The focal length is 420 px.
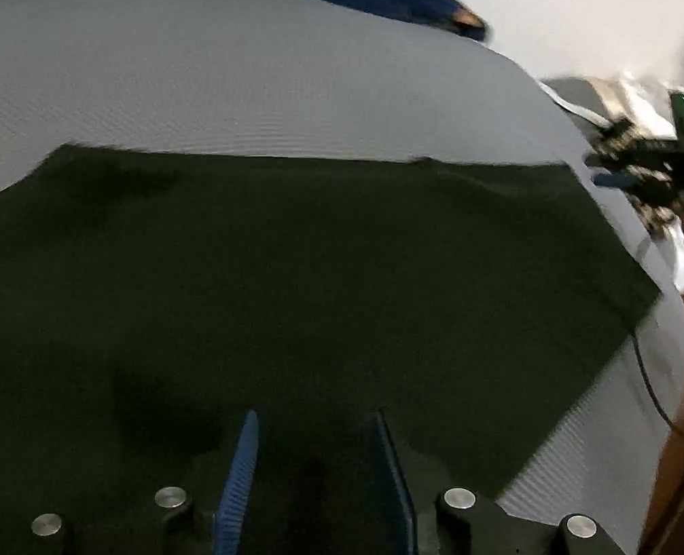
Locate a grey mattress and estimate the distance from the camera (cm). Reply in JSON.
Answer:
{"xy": [174, 81], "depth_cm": 24.9}

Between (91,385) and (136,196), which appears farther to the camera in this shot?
(136,196)

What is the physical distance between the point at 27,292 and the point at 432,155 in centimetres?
29.3

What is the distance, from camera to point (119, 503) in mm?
114

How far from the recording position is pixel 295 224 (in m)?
0.216

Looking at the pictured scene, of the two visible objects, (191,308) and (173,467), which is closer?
(173,467)

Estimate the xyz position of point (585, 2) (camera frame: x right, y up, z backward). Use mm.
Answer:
(545, 613, -656)

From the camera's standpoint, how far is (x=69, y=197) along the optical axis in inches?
6.38

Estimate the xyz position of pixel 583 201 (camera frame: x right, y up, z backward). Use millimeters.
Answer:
(285, 94, -430)

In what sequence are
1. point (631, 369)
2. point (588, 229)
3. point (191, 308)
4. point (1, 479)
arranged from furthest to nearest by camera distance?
point (588, 229), point (631, 369), point (191, 308), point (1, 479)

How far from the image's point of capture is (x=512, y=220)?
1.036 ft

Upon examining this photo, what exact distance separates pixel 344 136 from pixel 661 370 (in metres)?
0.391

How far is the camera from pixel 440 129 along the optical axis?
360mm

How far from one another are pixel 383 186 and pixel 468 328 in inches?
4.10

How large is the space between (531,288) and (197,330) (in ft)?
0.742

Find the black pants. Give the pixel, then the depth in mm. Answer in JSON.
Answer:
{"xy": [242, 292], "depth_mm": 182}

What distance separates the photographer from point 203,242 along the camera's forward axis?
0.186m

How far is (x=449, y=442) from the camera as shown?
0.185 m

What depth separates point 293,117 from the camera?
27.4 cm
